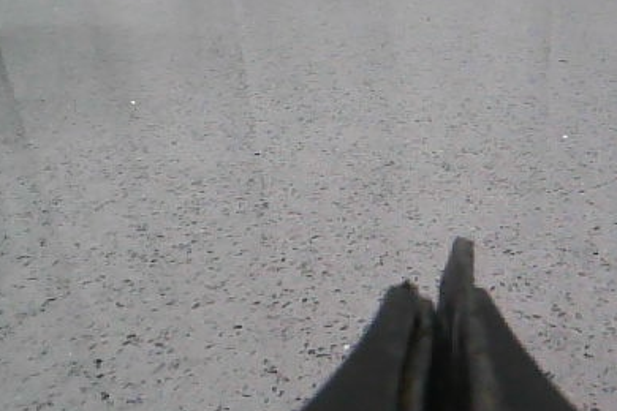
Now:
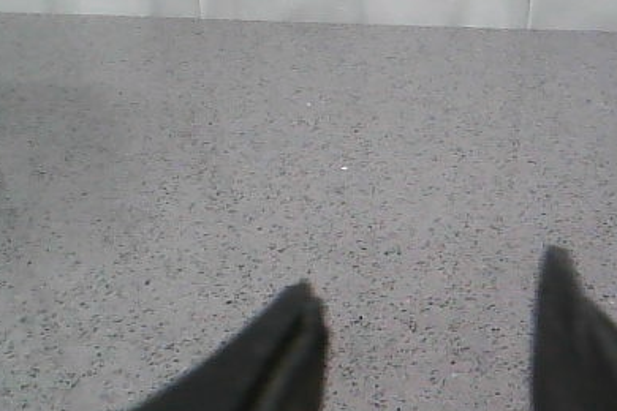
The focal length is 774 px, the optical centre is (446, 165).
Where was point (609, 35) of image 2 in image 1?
out of view
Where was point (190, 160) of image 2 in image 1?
[217, 66]
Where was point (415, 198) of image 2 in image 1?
[445, 85]
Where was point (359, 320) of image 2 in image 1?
[390, 161]
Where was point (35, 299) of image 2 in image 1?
[59, 154]
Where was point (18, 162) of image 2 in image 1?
[47, 71]
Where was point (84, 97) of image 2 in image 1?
[114, 31]
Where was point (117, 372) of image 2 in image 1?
[141, 198]
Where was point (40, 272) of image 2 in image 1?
[65, 137]
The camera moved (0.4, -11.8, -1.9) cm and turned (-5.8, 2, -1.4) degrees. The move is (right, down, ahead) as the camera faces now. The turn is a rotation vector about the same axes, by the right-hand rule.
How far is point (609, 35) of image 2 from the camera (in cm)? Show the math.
Same point in image 1: out of view, so can't triangulate
Depth: about 74.7 cm
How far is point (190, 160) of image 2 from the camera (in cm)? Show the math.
Same point in image 1: (217, 66)
Lens distortion: small
Corrected for the turn = (217, 66) rotated by (5.8, -2, 1.4) degrees = (186, -23)
Parallax in y = -23 - 160 = -183 px
Pixels from centre = -23 - 165 = -188 px
Depth = (focal length * move down - pixels from centre * move ahead) / parallax = (774 * (-11.8) - (-188) * (-1.9)) / (-183) = (-9133.2 - 357.2) / (-183) = -9490.4 / (-183) = 51.9 cm
